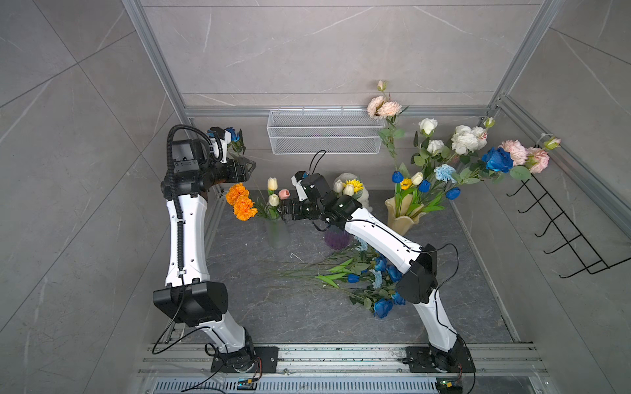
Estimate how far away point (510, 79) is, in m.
0.837
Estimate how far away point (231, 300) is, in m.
0.878
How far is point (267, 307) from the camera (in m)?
0.864
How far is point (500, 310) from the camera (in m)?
0.900
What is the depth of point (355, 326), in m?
0.821
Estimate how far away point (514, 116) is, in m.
0.815
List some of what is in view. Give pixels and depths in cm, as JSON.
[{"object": "yellow sunflower centre vase", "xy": [358, 185], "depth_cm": 85.7}, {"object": "blue rose right vase outer", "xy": [496, 159], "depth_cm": 61.0}, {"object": "clear glass vase", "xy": [279, 234], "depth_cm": 104.4}, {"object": "pink carnation pair", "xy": [536, 160], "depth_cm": 66.4}, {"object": "peach carnation top", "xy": [377, 107], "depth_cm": 82.3}, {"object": "white rose cluster", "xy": [465, 139], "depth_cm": 73.0}]
